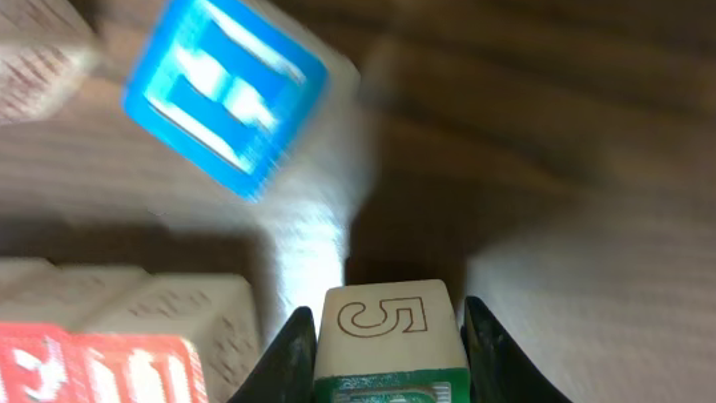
Verify: point x=242, y=342 has smaller depth from the camera than point x=270, y=161. (yes/no)

No

How far into the scene is point x=80, y=64, counting from the camera?

~4.4 inches

Does point x=619, y=253 sit beyond the 2 inches mark from the camera? (yes/no)

Yes

From this vantage point, how far off is point x=602, y=228?

~4.1 inches

For this photo, is point x=196, y=330 or point x=272, y=244 closer to the camera?

Point x=196, y=330

Estimate, in the real 3D scene, the distance from point x=619, y=253 to point x=196, y=330.

~4.0 inches

